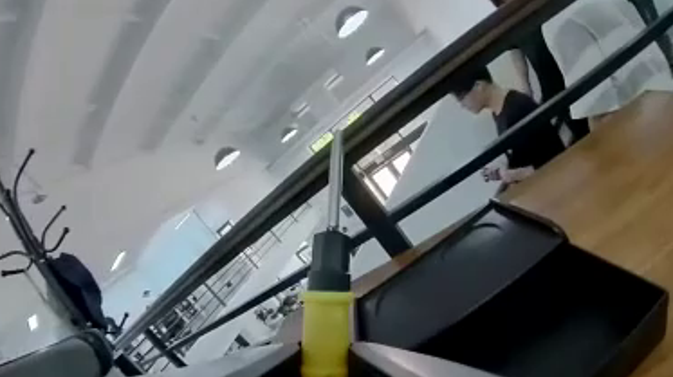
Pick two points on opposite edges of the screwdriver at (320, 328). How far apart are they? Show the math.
Physical size ≈ 1.9 cm
Opposite edges: (303, 328), (350, 329)
Size in the image = √((350 − 303)² + (329 − 328)²) = 47 px
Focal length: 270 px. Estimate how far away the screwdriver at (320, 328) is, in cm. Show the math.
Depth = focal length × physical size / size in the image = 270 × 1.9 / 47 = 10.9 cm
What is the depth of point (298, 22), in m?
3.729
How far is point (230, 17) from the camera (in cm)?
298.0
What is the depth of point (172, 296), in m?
1.026
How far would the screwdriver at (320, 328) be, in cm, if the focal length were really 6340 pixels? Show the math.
Depth = focal length × physical size / size in the image = 6340 × 1.9 / 47 = 256.3 cm
